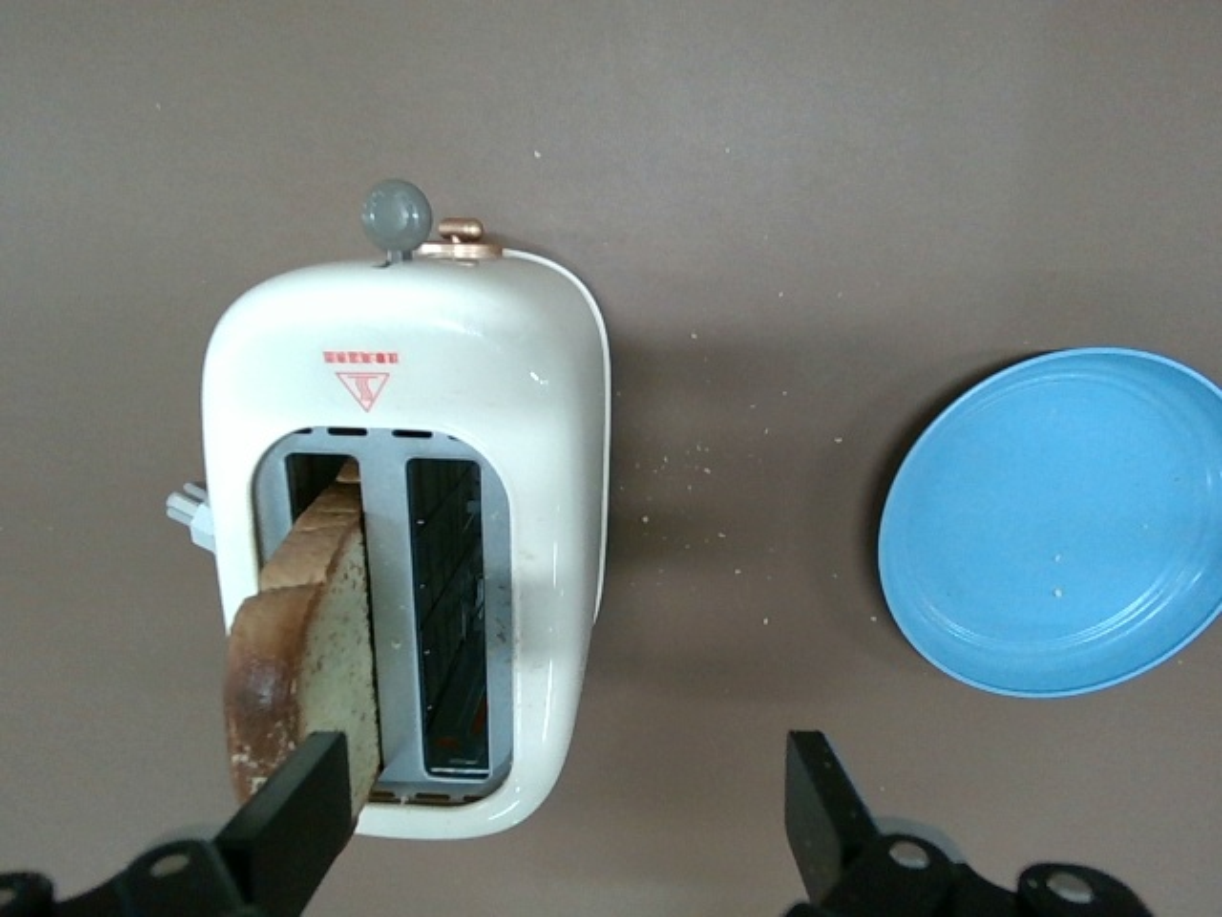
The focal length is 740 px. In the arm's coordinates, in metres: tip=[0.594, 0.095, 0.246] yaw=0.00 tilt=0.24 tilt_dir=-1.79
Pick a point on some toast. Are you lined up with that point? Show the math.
Toast: pixel (306, 644)
Where the gripper would land: (621, 432)
Offset right in the image ≈ -0.081 m
Offset up in the image ≈ -0.002 m
Image right, in the arm's axes = (cos(yaw), sin(yaw)) = (cos(0.00), sin(0.00)) = (1.000, 0.000)
Image up, in the arm's axes = (-sin(yaw), cos(yaw)) = (0.000, 1.000)
Move = offset right · image right + offset up · image up = -0.081 · (1.000, 0.000) + (-0.002) · (0.000, 1.000) = (-0.081, -0.002) m
Goal = tip + move = (0.594, 0.095) + (-0.081, -0.002) = (0.513, 0.093) m
Length of the move = √((-0.081)² + (-0.002)²) = 0.081 m
Lined up (within 0.02 m)? 0.081 ≥ 0.02, so no
